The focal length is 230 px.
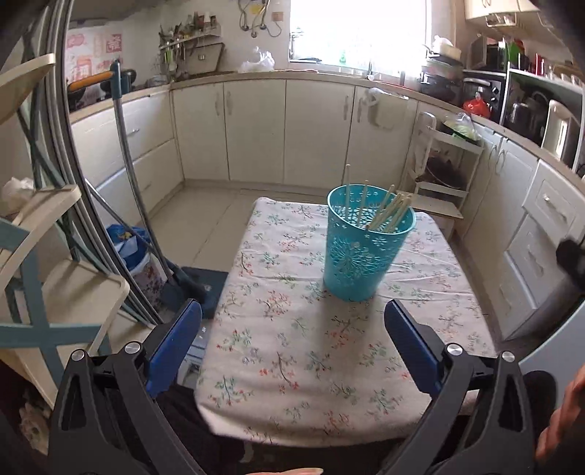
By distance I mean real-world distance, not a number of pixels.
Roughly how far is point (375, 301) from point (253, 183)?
1.249 metres

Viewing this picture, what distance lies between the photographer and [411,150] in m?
1.117

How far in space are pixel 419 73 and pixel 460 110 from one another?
23.95 inches

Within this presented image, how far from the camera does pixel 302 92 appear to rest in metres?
1.031

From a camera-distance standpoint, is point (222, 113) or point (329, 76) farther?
point (222, 113)

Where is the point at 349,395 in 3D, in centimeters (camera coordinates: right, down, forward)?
(7.6, 20.7, 23.4)

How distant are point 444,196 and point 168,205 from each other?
1717 millimetres

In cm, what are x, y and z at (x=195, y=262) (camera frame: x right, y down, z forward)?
(-45.7, 11.9, 100.0)

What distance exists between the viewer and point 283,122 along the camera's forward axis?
45.56 inches

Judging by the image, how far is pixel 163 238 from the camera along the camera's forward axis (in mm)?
1113

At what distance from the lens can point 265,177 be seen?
1412mm

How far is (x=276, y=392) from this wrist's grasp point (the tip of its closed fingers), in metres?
0.195

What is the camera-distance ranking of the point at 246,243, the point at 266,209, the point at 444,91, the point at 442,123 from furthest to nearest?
the point at 444,91, the point at 442,123, the point at 266,209, the point at 246,243

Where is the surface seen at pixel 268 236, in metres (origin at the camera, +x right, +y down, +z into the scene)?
(-0.047, -0.002, 0.476)

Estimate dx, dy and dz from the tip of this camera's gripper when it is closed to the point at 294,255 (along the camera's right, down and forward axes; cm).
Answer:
(0.8, 0.1, 31.0)

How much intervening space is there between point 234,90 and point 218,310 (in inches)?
47.77

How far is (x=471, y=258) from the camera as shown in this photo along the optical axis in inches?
36.91

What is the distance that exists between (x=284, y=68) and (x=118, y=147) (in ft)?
4.217

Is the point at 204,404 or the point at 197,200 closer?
the point at 204,404

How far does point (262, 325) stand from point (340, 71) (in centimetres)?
175.9

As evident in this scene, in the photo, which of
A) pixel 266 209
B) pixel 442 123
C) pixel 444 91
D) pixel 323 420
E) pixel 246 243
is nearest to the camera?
pixel 323 420

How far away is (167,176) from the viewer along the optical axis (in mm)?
1284

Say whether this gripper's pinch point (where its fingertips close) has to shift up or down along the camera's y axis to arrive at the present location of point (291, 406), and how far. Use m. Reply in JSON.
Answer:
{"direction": "down", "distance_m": 0.176}

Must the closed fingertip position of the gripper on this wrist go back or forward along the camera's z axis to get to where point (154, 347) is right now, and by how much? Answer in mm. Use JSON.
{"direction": "back", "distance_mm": 63}

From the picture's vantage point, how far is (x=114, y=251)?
1.346 feet

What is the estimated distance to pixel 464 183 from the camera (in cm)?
98.0

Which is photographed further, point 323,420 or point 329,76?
point 329,76
